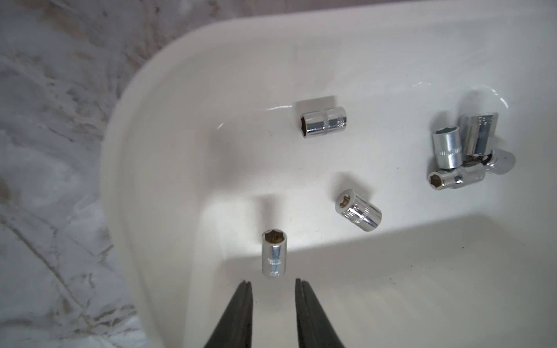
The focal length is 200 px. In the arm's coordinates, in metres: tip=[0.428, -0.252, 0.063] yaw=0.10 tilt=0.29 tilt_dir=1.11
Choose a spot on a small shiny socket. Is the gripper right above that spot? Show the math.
Small shiny socket: pixel (352, 207)
Spot straight below the gripper: (267, 251)
Offset right in the image: about 0.056 m
Offset up in the image: about 0.027 m
Image right, in the arm's axes = (cos(yaw), sin(yaw)) = (cos(0.10), sin(0.10)) = (0.995, 0.100)
Image up, in the arm's axes = (-sin(yaw), cos(yaw)) = (-0.100, 0.995)
Move = offset right * image right + offset up * image up = 0.056 * (0.995, 0.100) + 0.027 * (-0.100, 0.995) = (0.053, 0.032) m
Goal = tip + move = (0.428, -0.252) + (0.053, 0.032) = (0.481, -0.220) m
Distance to move = sqrt(0.053^2 + 0.032^2) = 0.062 m
Lined up (within 0.02 m)? 0.062 >= 0.02, so no
